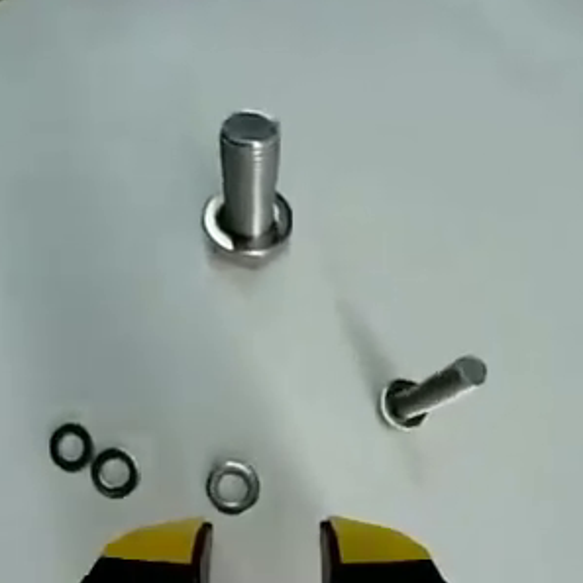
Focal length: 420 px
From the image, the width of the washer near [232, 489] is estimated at 0.019 meters.
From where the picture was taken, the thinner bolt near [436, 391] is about 0.117 meters away.
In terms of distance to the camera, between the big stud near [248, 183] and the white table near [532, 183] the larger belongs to the white table.
